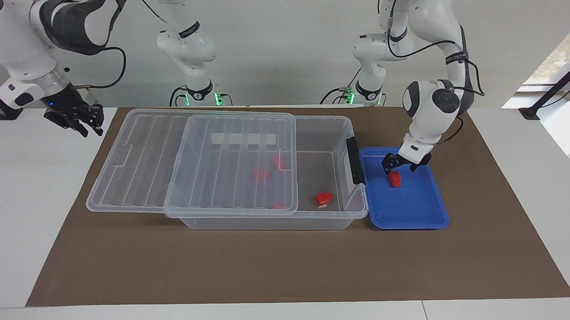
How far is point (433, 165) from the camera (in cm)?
106.7
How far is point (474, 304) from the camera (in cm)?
79.2
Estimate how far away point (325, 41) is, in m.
1.666
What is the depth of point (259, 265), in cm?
84.3
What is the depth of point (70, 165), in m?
1.041
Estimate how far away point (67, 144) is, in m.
1.100
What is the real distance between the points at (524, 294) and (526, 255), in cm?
12.9
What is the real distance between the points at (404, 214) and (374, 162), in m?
0.231
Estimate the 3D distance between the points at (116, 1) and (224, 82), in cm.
122.3
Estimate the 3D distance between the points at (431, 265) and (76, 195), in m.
1.209
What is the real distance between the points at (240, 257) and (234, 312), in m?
0.151
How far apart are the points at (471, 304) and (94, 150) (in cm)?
140.7
